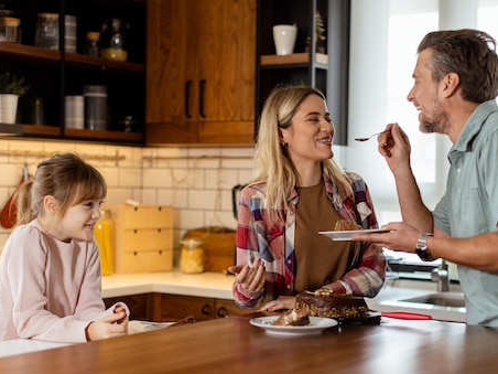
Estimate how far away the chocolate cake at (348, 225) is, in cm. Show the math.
Edges: (334, 227), (362, 227)
Physical size ≈ 7.9 cm
Apparent size = 362 − 334 = 28 px
Focal length ≈ 930 px
Distance = focal length × physical size / apparent size = 930 × 7.9 / 28 = 262.4 cm
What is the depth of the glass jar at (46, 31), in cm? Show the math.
Edges: (46, 12), (46, 48)
Physical size ≈ 17.4 cm
Apparent size = 48 − 12 = 36 px
Distance = focal length × physical size / apparent size = 930 × 17.4 / 36 = 449.5 cm
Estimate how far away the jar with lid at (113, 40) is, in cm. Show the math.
Edges: (114, 18), (115, 60)
Physical size ≈ 22.3 cm
Apparent size = √((115 − 114)² + (60 − 18)²) = 42 px
Distance = focal length × physical size / apparent size = 930 × 22.3 / 42 = 493.8 cm
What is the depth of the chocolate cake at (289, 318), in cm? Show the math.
Edges: (273, 322), (309, 322)
Physical size ≈ 8.8 cm
Apparent size = 309 − 273 = 36 px
Distance = focal length × physical size / apparent size = 930 × 8.8 / 36 = 227.3 cm
